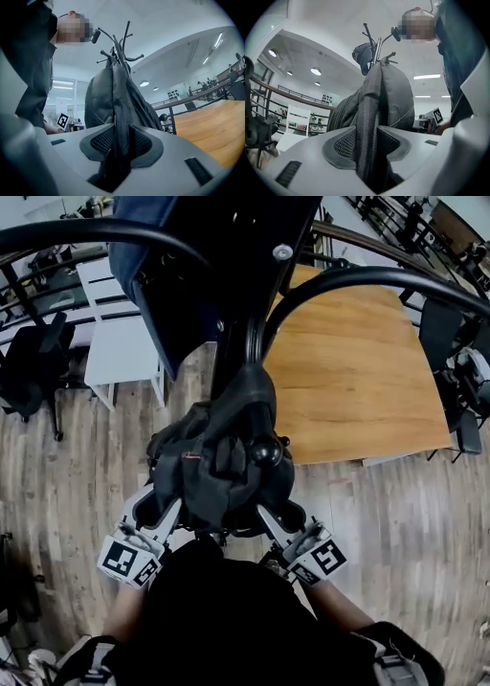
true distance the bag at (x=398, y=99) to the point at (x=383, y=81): 5.7 cm
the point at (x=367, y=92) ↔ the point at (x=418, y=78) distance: 291.7 cm
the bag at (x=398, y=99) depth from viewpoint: 12.8 cm
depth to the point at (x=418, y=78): 187.0 cm
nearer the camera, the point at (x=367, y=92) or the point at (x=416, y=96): the point at (x=367, y=92)
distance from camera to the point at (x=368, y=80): 12.3 cm
